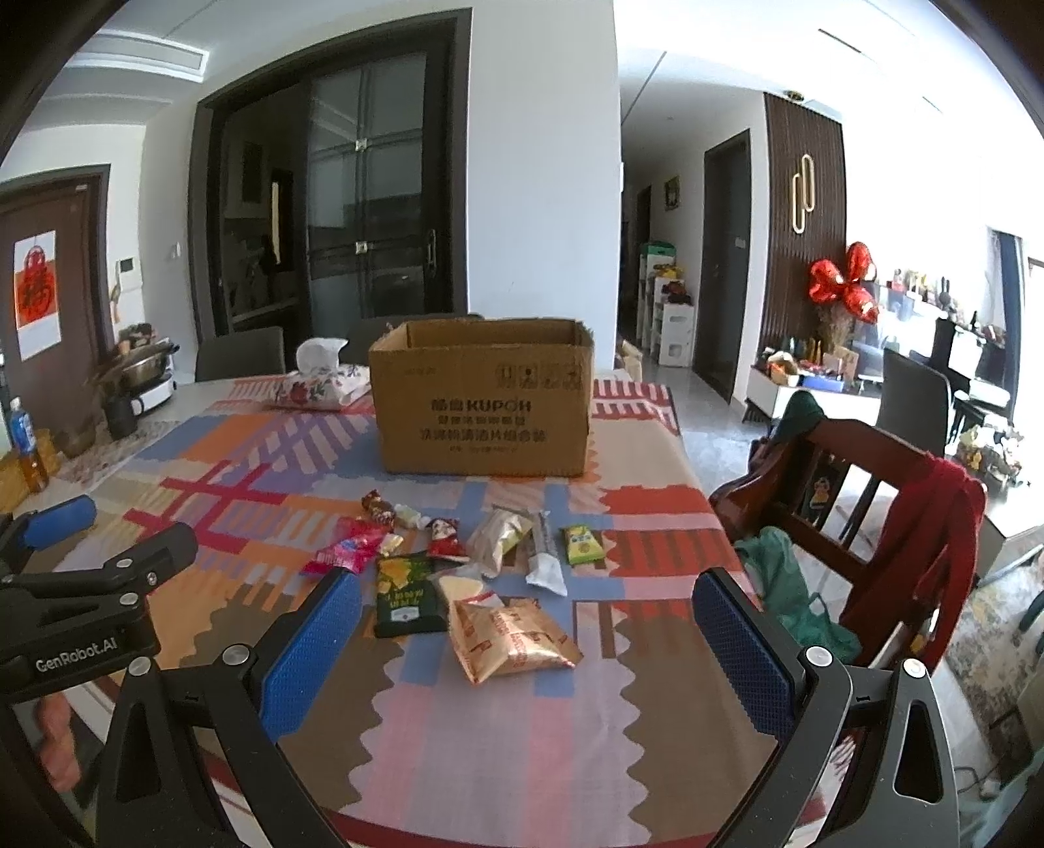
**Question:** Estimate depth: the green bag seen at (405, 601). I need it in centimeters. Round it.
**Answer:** Its depth is about 27 cm.

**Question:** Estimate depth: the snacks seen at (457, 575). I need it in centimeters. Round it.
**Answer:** Its depth is about 30 cm.

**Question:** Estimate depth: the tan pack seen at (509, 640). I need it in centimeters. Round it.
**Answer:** Its depth is about 22 cm.

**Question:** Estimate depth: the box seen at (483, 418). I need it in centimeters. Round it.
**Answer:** Its depth is about 41 cm.

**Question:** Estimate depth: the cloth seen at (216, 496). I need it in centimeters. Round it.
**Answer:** Its depth is about 39 cm.

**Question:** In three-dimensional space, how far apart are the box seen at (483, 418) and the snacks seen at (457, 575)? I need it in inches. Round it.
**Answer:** ~7 in

